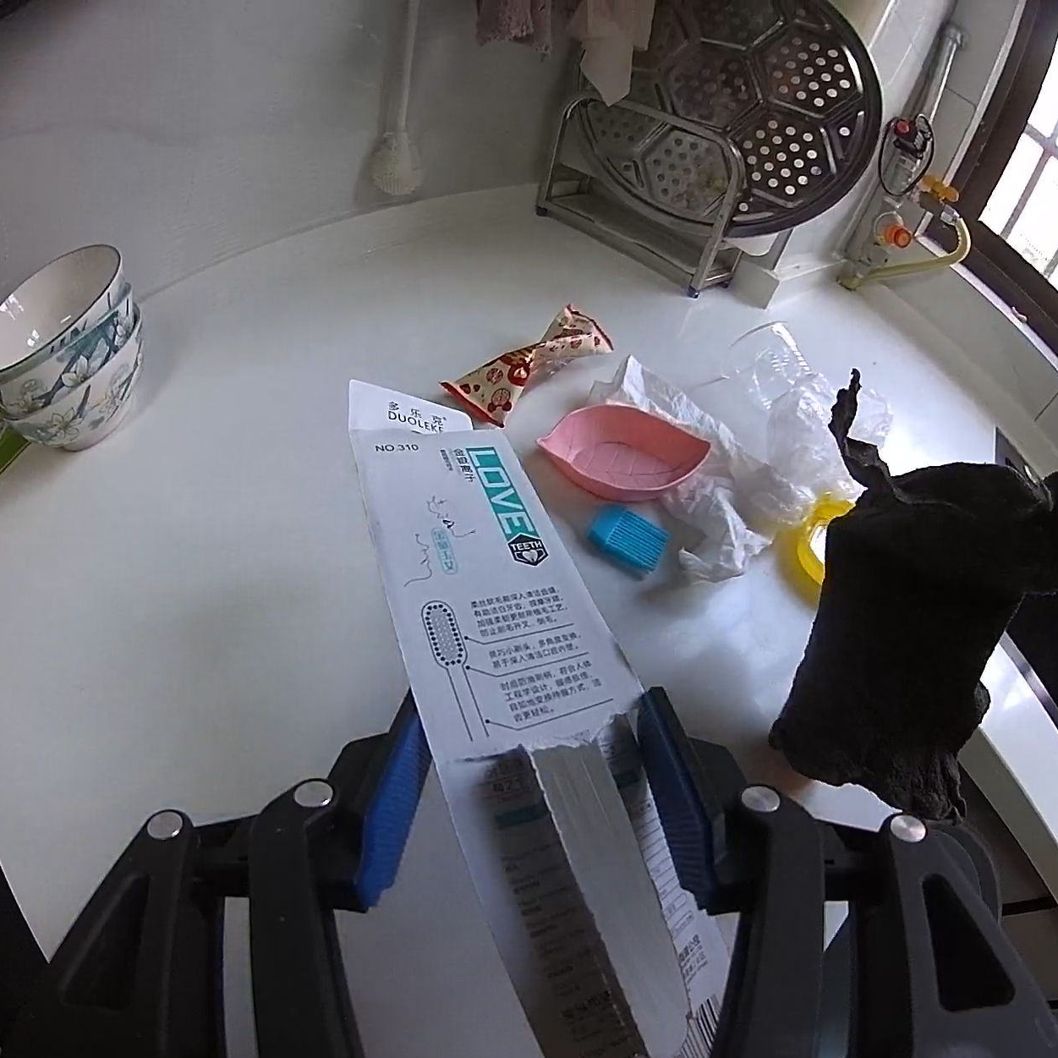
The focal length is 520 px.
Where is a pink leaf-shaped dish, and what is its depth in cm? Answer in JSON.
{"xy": [622, 448], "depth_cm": 30.2}
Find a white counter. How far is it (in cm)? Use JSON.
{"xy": [200, 592], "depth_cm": 21.4}
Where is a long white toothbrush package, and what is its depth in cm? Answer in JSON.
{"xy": [470, 541], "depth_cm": 14.2}
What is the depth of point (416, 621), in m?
0.124
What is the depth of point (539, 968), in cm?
7.5
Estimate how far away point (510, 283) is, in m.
0.394
